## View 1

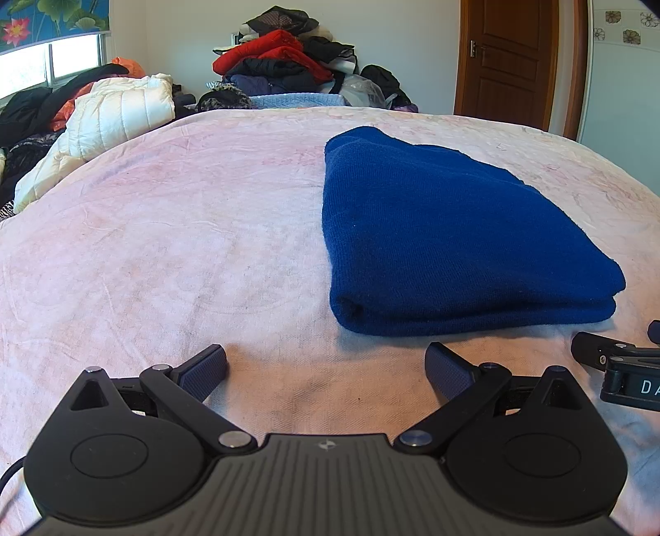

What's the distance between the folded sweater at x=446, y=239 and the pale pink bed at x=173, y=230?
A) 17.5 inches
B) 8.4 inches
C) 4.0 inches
B)
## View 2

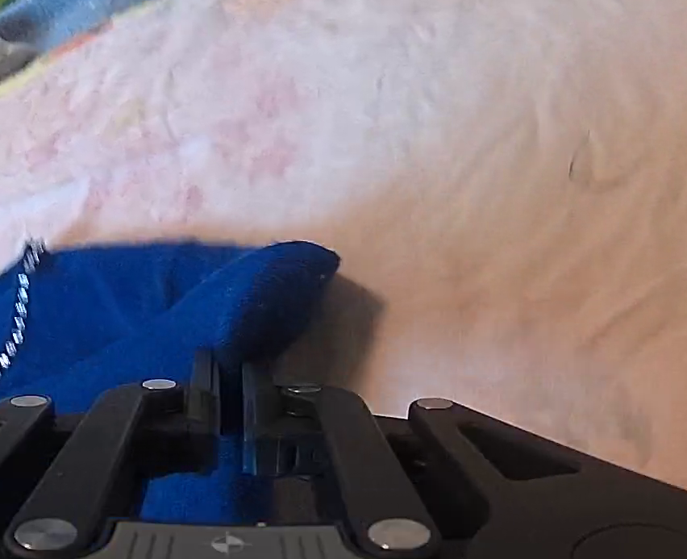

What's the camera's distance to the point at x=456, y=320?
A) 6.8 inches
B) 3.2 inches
A)
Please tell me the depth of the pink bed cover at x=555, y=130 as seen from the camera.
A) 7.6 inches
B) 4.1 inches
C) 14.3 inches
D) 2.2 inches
A)
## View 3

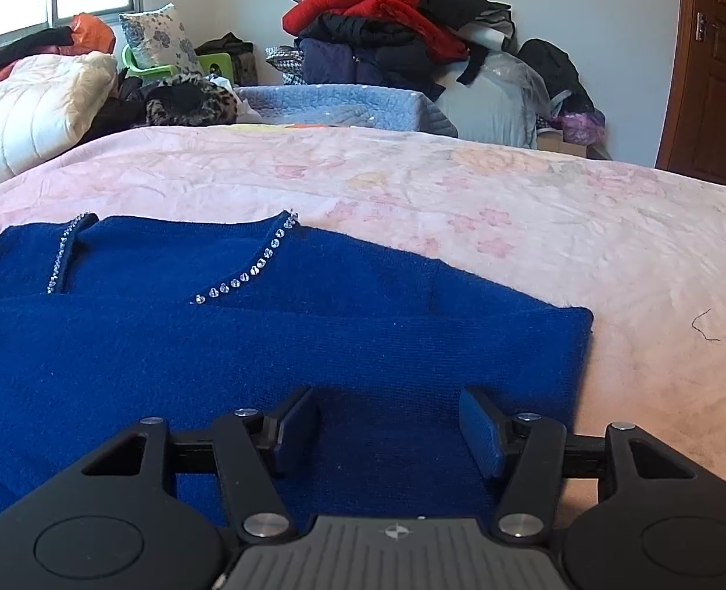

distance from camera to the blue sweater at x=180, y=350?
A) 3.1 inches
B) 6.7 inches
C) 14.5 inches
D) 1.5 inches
B)
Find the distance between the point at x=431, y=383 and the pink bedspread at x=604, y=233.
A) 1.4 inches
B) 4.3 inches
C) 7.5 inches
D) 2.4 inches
C)
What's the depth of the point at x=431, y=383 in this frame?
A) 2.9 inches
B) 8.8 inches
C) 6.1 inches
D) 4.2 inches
C)
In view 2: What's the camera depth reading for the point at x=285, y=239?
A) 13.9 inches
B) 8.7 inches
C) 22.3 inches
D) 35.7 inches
B)
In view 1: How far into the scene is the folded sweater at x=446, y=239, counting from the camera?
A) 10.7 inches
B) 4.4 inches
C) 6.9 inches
C)
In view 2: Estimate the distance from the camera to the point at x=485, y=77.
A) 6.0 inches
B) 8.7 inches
B)
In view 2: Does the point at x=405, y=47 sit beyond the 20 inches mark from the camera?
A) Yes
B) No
B)
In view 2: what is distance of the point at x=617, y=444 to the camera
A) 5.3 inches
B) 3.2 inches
A)
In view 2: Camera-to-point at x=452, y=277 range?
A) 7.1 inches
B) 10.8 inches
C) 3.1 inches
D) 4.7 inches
A)
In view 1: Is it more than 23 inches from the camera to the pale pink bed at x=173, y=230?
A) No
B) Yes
A)
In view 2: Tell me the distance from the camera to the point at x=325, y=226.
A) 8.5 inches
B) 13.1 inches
A)
